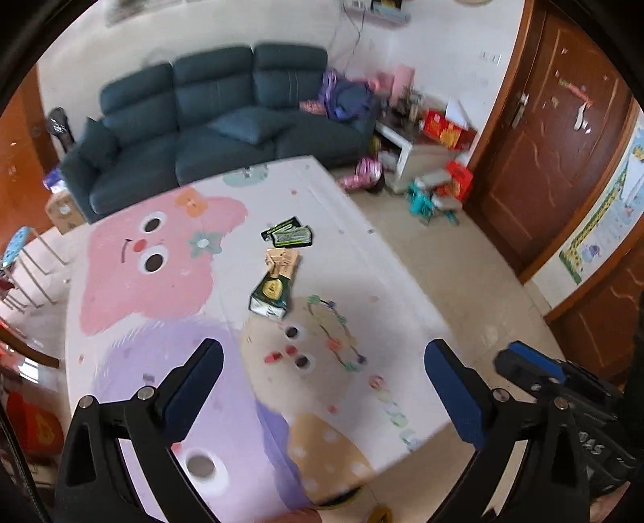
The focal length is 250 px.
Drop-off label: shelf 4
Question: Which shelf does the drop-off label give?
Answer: shelf 4

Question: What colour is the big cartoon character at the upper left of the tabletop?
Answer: The cartoon character there is pink.

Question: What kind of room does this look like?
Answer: It looks like a living room in a home.

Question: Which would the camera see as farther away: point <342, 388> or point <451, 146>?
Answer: point <451, 146>

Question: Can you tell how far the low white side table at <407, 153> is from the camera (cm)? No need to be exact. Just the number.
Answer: 137

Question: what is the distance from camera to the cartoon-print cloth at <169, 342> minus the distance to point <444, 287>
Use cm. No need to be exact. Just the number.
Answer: -93

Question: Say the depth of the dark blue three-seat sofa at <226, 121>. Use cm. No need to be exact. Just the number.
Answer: 110

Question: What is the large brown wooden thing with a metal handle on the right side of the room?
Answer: a door

